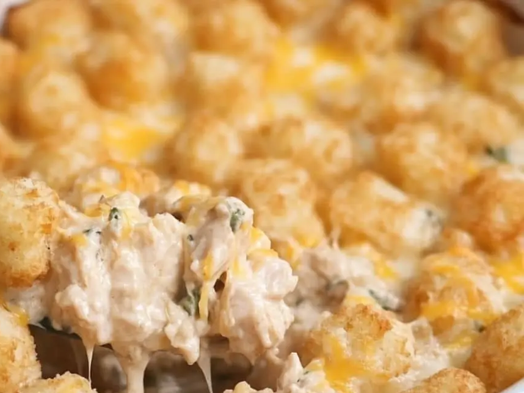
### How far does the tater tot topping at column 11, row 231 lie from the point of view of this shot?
35.7 cm.

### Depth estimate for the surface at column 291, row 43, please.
47.2 cm.

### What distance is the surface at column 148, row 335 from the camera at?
36.5 cm.

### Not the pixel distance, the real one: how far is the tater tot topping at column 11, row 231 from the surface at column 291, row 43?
14.9 cm.

